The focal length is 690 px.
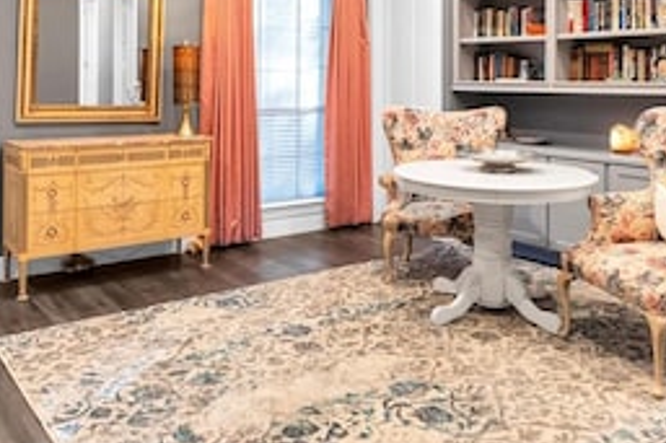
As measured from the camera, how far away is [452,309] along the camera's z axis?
3426 mm

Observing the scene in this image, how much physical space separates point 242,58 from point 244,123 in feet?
1.55

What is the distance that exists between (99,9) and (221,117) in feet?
3.64

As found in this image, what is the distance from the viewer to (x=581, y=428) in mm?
2464

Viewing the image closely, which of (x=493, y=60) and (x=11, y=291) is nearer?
(x=11, y=291)

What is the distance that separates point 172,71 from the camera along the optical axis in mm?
4591

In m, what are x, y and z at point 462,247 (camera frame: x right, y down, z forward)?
(0.88, 0.14, 4.79)

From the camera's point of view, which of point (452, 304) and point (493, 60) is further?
point (493, 60)

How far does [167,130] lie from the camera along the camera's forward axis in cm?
469

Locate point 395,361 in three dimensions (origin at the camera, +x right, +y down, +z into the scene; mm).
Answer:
(254, 550, 2983)

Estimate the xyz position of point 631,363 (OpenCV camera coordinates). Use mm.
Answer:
(1221, 556, 2970)

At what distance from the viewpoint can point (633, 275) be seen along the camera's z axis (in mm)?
2755

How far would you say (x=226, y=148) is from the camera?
4909mm

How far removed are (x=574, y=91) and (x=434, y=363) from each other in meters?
2.31

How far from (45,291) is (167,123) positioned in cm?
136

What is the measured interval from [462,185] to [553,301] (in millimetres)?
1142

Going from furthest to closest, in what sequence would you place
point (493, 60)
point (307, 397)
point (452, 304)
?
point (493, 60)
point (452, 304)
point (307, 397)

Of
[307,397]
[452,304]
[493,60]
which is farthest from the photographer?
[493,60]

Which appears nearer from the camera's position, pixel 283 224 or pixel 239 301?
pixel 239 301

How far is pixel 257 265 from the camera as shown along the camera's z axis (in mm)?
4496

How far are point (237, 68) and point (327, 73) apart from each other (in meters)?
0.86

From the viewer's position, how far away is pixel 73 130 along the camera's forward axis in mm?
4321

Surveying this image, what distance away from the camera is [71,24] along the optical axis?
164 inches
